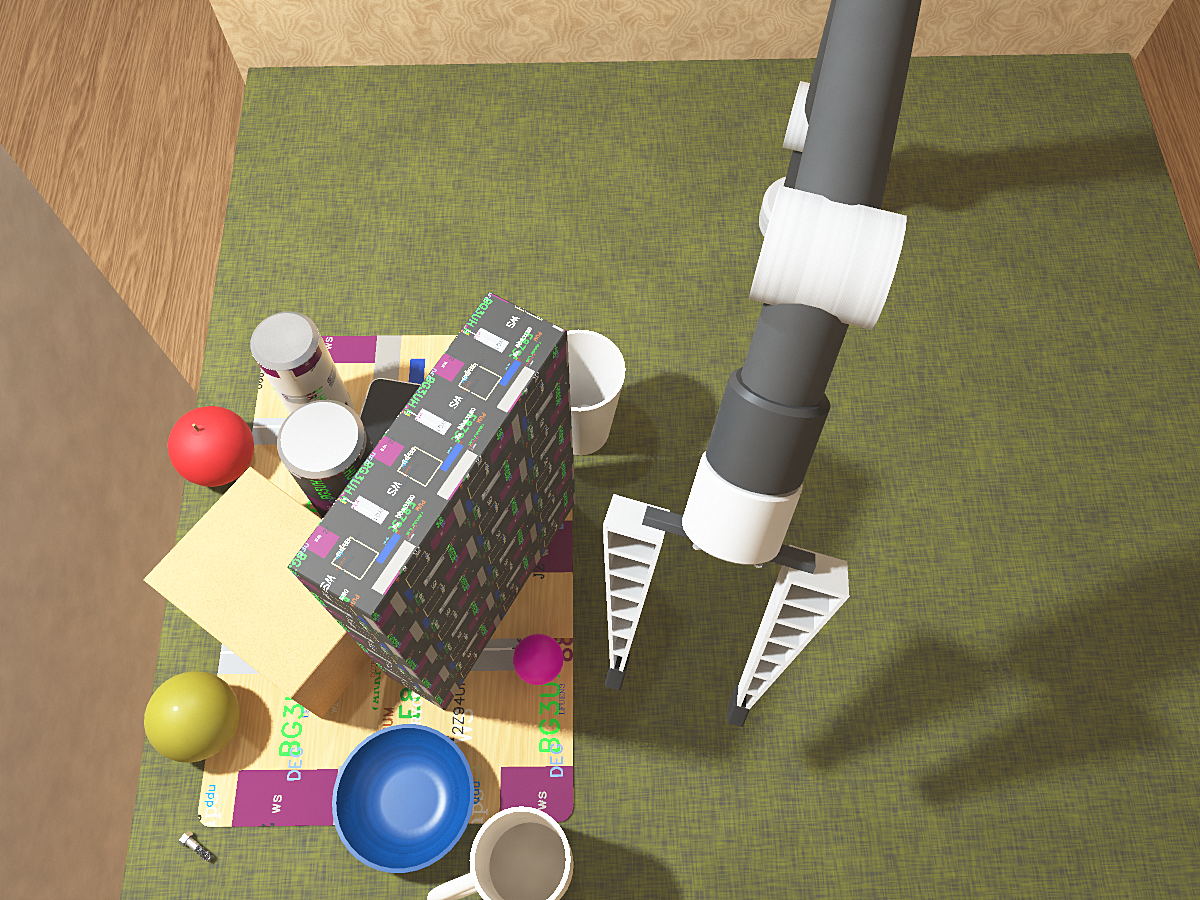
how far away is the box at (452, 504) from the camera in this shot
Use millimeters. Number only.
563
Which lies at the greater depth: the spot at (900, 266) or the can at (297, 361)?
spot at (900, 266)
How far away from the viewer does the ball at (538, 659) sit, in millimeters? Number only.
770
